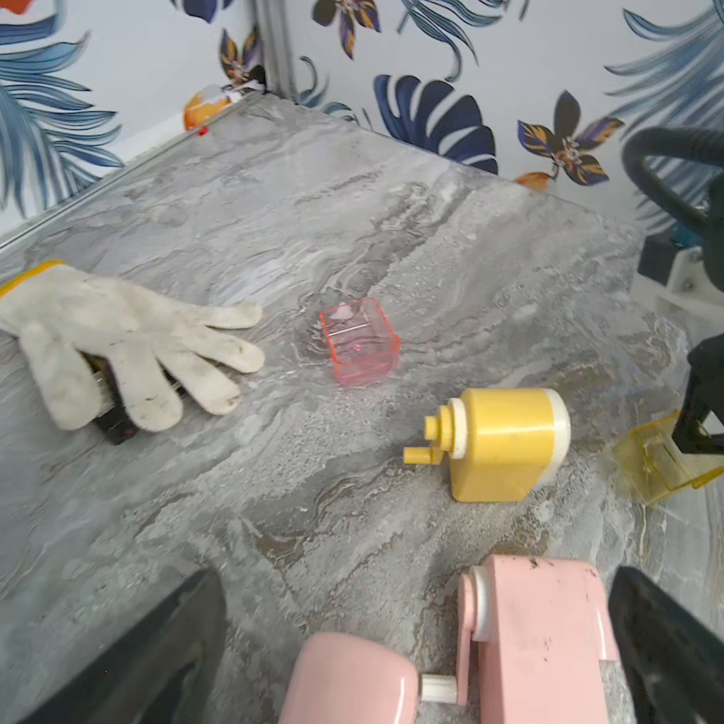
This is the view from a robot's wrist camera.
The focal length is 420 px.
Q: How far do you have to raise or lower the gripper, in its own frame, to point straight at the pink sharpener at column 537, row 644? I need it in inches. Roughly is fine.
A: Move 5in down.
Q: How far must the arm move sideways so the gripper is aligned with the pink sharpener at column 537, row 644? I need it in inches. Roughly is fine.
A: Looks like 2in right.
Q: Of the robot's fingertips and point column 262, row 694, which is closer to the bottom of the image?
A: Point column 262, row 694 is nearer the bottom of the image than the robot's fingertips.
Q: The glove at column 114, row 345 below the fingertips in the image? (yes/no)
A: No.
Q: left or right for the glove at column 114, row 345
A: left
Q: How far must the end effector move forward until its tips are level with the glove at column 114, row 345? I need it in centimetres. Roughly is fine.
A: Around 20cm to go.
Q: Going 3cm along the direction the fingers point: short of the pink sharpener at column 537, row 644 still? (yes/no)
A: Yes
